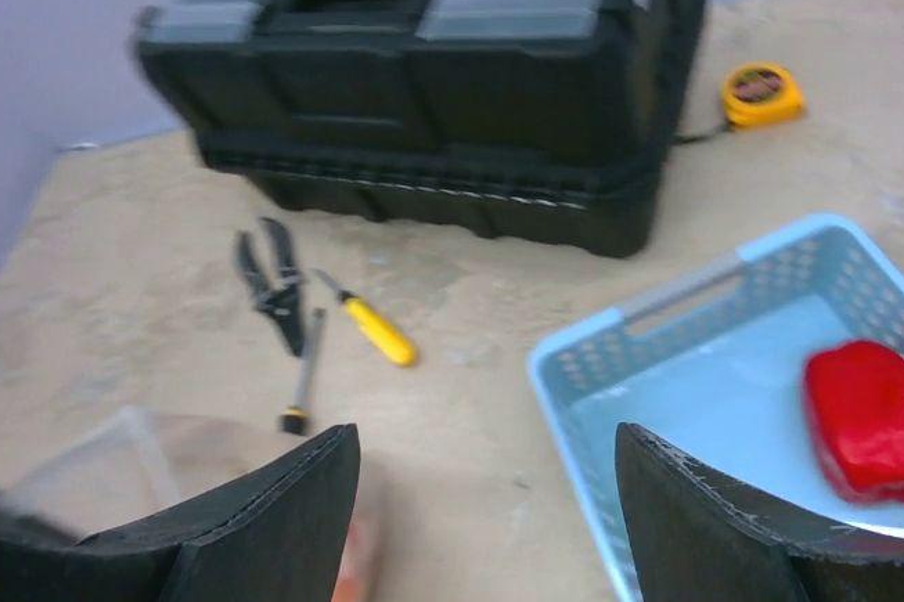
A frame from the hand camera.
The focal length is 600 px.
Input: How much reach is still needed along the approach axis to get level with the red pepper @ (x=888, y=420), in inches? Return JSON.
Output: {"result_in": 3.9}
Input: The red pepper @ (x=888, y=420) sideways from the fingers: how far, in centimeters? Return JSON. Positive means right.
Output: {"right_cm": 21.2}
